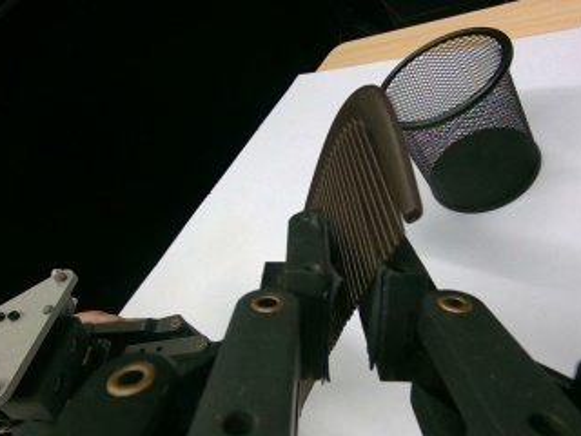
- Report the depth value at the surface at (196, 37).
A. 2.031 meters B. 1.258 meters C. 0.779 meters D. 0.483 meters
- B
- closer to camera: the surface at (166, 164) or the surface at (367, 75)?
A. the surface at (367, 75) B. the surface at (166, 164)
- A
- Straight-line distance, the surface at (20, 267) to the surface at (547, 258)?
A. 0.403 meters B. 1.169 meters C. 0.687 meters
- B
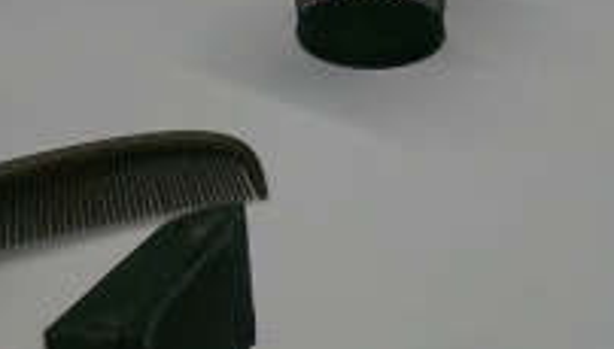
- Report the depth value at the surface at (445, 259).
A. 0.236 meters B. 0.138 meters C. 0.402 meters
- A
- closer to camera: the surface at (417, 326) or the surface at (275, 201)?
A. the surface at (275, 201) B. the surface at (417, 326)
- B
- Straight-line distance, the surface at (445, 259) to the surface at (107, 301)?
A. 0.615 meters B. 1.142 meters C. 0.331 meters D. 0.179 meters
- D
